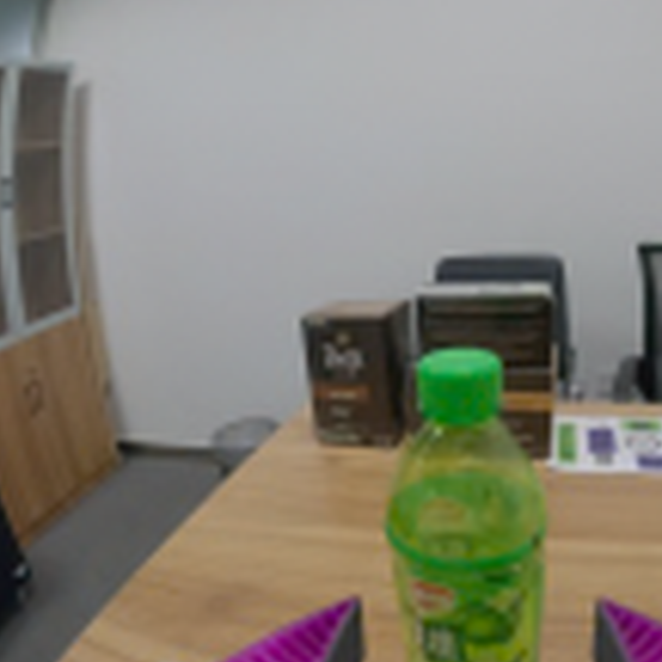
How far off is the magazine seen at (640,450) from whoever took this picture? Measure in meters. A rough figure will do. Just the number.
0.5
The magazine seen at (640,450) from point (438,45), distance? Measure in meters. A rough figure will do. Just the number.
1.5
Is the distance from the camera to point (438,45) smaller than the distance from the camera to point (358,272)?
Yes
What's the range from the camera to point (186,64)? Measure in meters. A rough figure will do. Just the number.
1.9
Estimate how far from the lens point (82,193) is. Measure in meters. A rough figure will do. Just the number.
2.2
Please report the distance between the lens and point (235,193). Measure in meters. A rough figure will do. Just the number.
1.9
